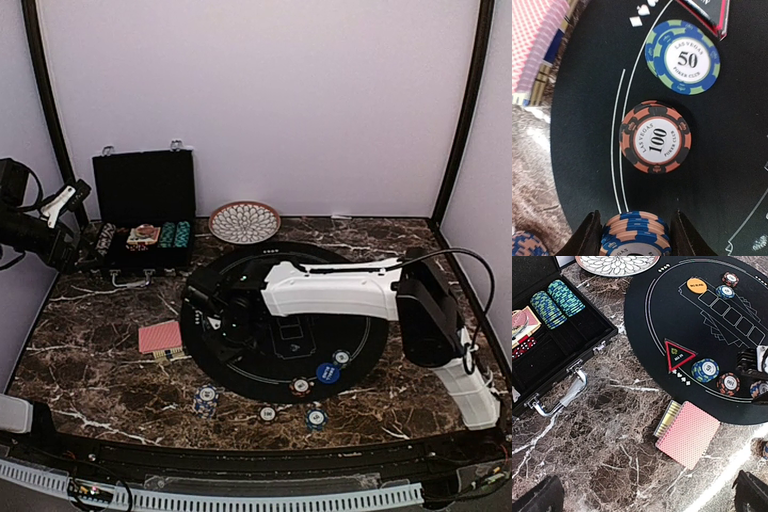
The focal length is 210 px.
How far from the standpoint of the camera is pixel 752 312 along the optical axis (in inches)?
17.54

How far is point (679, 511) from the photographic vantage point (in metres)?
0.308

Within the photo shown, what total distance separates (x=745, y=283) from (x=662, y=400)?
1.306 feet

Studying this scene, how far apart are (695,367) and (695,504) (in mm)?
242

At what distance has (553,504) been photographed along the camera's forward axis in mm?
83

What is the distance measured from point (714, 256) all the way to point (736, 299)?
0.549ft

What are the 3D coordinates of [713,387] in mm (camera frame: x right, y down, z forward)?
(136, 7, 377)

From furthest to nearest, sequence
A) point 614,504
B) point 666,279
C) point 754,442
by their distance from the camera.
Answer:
point 666,279 → point 754,442 → point 614,504

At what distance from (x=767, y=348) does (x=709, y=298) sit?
0.827ft

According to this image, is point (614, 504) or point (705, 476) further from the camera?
point (705, 476)

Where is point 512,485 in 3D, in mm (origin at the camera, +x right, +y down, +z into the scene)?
(-224, 180, 300)

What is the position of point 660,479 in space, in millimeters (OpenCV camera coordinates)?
(33, 156, 324)

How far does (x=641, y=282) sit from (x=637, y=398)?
269 mm

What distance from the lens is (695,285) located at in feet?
1.491

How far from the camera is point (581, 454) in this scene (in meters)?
0.329

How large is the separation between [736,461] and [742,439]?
43 mm

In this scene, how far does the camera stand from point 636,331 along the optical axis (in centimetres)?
40.4

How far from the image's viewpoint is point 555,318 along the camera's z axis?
364 mm

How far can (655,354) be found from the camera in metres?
0.391

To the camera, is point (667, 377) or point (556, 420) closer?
point (556, 420)

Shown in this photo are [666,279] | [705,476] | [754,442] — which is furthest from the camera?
[666,279]

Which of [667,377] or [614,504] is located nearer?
[614,504]

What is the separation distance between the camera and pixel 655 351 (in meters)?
0.393
